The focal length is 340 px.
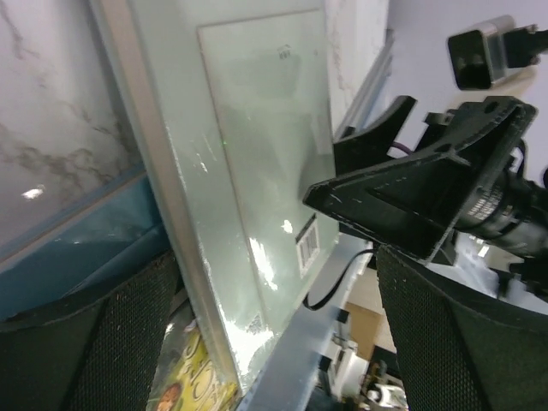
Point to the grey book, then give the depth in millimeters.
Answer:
(248, 171), 150 millimeters

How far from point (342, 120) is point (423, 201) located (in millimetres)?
223

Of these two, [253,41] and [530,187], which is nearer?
[253,41]

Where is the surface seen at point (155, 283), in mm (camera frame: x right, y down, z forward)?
(-43, 27, 115)

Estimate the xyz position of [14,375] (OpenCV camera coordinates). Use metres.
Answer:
(-0.046, 0.029, 0.057)

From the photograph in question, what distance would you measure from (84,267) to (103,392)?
4.9 cm

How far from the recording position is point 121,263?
128mm

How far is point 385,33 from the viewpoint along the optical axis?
0.51 meters

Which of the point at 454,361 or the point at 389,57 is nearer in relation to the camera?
the point at 454,361

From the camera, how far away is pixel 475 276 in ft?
1.29

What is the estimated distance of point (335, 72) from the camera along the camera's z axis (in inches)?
12.91

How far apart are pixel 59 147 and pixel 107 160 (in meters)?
0.02

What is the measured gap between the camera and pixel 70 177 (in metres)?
0.12

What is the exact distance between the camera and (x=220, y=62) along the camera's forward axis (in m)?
0.12

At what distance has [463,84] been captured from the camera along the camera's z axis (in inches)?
9.81

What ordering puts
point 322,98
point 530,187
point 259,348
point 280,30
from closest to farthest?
point 280,30 < point 259,348 < point 322,98 < point 530,187

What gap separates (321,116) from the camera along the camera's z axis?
21.4 cm

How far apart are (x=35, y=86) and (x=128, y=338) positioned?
0.08 metres
